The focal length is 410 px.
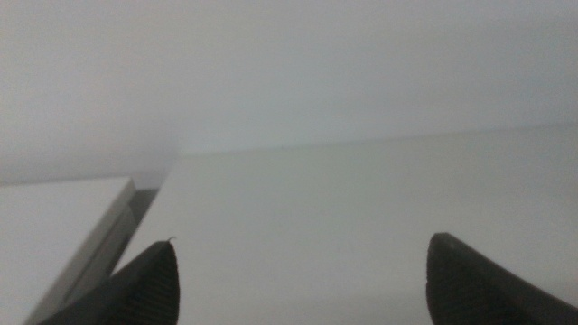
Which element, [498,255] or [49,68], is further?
[49,68]

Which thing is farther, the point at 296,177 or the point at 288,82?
the point at 288,82

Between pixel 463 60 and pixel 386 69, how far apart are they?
4.38 inches

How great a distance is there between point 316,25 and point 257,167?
8.67 inches

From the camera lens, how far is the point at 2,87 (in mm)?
618

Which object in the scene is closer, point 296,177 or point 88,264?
point 88,264

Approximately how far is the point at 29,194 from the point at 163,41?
11.74 inches

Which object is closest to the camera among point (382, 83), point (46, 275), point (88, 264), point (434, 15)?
point (46, 275)

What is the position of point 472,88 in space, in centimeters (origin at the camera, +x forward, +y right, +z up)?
(62.1, 27.1, 11.5)

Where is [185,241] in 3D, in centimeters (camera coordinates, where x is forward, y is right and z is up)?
(46.6, -12.3, -8.8)

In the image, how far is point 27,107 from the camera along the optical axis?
24.96 inches

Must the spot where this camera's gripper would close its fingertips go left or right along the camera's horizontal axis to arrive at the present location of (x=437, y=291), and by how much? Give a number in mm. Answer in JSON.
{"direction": "right", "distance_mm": 35}

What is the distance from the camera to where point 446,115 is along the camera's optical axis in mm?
642

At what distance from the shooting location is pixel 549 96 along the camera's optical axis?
0.626 m

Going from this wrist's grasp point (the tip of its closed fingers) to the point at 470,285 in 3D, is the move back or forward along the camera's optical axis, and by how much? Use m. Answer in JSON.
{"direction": "back", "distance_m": 0.027}

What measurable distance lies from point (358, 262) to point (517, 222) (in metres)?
0.179

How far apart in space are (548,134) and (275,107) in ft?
1.340

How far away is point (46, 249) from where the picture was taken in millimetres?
474

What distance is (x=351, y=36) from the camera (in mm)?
584

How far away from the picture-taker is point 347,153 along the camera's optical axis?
0.619m

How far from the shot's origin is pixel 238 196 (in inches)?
21.32

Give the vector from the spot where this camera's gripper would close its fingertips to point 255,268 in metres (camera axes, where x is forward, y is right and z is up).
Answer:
(0.295, -0.043, -0.077)

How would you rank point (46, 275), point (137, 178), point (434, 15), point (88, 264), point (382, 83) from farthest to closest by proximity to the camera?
point (137, 178) > point (382, 83) > point (434, 15) > point (88, 264) > point (46, 275)

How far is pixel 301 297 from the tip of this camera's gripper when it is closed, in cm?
27.0

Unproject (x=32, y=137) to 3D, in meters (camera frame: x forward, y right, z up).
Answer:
(0.659, -0.418, 0.043)

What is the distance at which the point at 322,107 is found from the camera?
2.088ft

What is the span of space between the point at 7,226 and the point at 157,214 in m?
0.198
